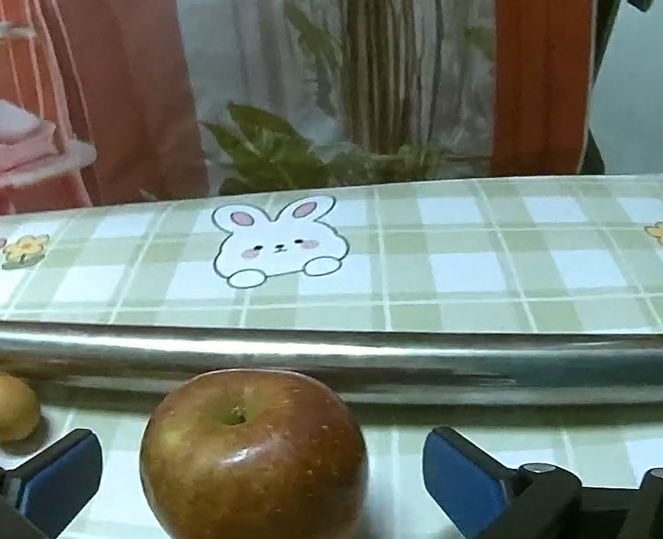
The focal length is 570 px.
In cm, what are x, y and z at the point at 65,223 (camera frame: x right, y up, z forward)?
(-17.0, 3.1, 34.8)

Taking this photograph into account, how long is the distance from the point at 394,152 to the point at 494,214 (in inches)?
9.33

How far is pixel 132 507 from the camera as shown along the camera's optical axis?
0.596 ft

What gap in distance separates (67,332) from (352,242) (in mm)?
152

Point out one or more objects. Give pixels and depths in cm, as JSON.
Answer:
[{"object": "small brown fruit", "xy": [7, 407], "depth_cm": 19.5}, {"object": "dark red apple", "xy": [255, 476], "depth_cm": 13.0}]

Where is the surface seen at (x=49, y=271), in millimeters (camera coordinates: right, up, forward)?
(-158, 0, 302)

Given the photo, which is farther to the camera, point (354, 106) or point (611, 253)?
point (354, 106)

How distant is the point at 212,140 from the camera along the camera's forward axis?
21.17 inches

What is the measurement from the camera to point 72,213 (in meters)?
0.361

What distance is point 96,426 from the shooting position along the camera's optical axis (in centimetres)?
21.1

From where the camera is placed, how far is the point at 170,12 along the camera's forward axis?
461 millimetres

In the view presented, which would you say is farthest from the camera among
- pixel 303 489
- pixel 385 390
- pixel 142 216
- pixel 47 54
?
pixel 47 54

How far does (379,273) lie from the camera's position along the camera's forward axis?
28.3 centimetres

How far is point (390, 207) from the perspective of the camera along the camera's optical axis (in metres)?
0.336

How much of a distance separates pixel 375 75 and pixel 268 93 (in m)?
0.098

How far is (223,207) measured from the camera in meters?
0.349

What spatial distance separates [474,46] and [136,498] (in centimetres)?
45.1
